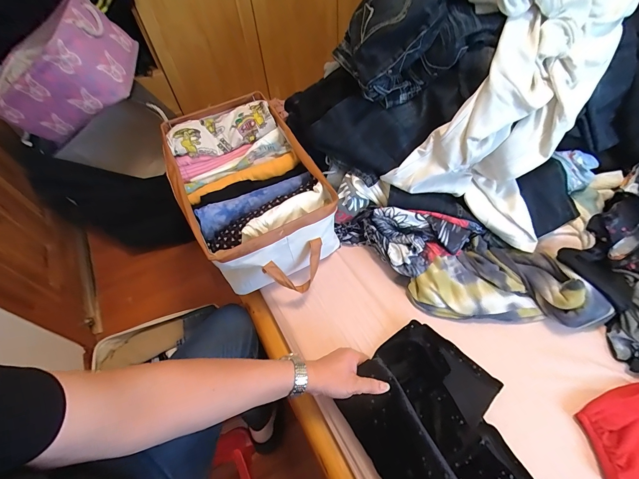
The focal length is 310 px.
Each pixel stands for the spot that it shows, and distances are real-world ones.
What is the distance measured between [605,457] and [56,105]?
159.7cm

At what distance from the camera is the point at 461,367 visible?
567mm

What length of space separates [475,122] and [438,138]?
68 millimetres

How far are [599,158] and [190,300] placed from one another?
134.7 centimetres

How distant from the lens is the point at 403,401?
1.594 ft

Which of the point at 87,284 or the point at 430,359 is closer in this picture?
the point at 430,359

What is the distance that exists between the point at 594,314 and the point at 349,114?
0.600 metres

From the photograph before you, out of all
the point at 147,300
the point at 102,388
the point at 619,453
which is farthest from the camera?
the point at 147,300

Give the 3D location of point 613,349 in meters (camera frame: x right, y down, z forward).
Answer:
(0.546, 0.204, 0.573)

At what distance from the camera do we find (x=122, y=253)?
4.471 ft

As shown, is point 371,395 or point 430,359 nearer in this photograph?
point 371,395

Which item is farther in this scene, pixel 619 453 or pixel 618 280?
pixel 618 280

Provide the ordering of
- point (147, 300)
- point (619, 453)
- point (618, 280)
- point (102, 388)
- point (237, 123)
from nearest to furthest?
point (102, 388) → point (619, 453) → point (618, 280) → point (237, 123) → point (147, 300)

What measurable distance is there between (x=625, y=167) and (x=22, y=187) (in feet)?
6.334

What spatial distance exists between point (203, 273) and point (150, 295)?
222mm

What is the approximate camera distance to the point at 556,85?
533 mm

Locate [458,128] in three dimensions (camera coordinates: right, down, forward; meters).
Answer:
(0.257, -0.206, 0.573)

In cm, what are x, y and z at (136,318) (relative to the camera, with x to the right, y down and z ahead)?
(-71.8, 31.1, 121.2)

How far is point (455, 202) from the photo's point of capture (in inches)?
26.50

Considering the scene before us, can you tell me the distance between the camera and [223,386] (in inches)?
16.38

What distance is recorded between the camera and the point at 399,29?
0.552 metres

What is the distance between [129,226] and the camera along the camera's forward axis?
142.2cm

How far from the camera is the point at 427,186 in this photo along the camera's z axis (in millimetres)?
663
